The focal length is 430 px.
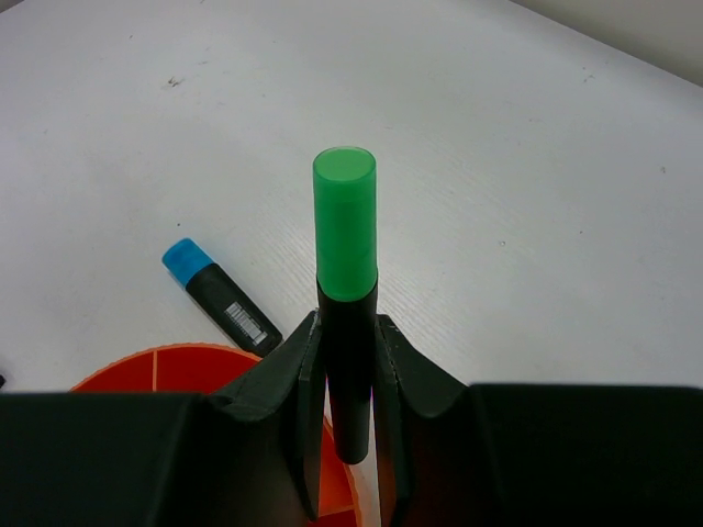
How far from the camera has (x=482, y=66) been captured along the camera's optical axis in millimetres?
373

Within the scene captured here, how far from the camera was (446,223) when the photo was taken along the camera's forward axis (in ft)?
0.997

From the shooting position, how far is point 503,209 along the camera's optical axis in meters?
0.304

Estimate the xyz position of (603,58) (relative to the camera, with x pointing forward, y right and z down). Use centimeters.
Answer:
(36.0, 21.6, -17.1)

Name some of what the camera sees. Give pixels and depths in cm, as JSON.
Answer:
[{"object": "green-capped highlighter", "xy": [345, 220], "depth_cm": 9.5}]

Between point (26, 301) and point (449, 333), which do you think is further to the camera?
point (26, 301)

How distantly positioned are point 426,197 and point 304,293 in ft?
0.372

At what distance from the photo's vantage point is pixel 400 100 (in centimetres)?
36.6

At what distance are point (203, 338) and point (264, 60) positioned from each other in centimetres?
27.5

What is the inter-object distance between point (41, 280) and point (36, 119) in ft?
0.621

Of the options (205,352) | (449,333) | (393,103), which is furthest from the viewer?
(393,103)

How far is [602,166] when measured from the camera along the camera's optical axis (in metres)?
0.311

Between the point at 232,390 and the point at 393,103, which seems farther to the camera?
the point at 393,103

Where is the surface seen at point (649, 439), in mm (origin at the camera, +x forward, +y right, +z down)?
(31, 22, 13)

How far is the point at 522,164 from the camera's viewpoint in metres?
0.320

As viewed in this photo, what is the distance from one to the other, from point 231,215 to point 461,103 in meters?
0.208

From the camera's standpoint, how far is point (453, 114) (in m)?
0.351

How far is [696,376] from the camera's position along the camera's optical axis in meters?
0.238
